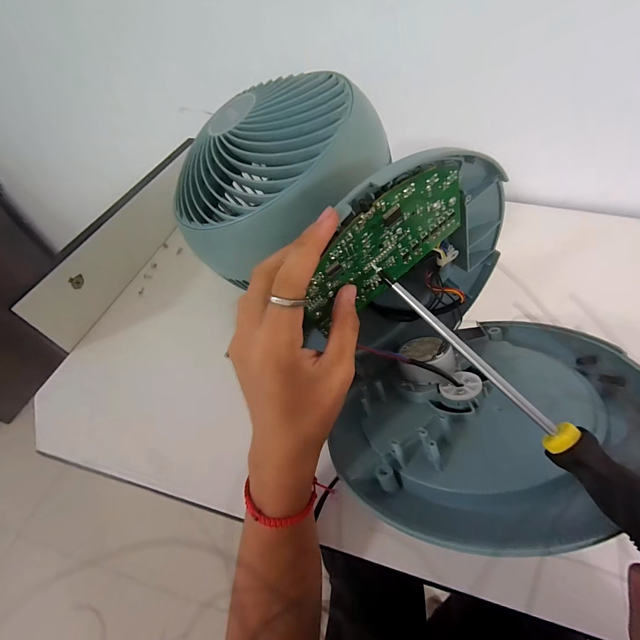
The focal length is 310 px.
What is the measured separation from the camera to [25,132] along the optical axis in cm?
93.6

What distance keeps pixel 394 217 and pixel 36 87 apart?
1312 millimetres

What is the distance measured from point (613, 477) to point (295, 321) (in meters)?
0.165

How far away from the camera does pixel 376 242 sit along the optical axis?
21.3 cm

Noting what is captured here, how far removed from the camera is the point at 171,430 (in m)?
0.484

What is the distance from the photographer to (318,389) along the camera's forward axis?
0.196 meters

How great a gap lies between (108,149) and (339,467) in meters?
1.488

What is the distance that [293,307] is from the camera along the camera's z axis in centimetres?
16.9

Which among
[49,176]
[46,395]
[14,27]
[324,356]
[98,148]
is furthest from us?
[98,148]

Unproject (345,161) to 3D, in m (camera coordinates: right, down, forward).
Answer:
(0.024, -0.146, 0.282)

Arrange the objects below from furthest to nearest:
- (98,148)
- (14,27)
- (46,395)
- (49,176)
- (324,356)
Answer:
(98,148) → (49,176) → (14,27) → (46,395) → (324,356)

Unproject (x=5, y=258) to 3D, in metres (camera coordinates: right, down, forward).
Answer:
(-1.052, -0.206, 1.024)

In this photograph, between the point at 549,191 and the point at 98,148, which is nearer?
the point at 549,191

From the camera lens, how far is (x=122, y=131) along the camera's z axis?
3.908ft

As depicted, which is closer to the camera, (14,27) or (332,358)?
(332,358)

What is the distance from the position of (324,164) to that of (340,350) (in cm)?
16.6

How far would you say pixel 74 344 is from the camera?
0.395m

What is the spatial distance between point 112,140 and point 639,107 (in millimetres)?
1580

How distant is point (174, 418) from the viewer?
1.605 ft

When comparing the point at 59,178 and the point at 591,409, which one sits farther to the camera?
the point at 59,178

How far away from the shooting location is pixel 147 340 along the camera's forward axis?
46.7 centimetres

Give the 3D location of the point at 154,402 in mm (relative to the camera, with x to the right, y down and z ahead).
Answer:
(-254, 126, 469)

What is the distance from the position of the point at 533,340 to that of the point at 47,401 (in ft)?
1.762
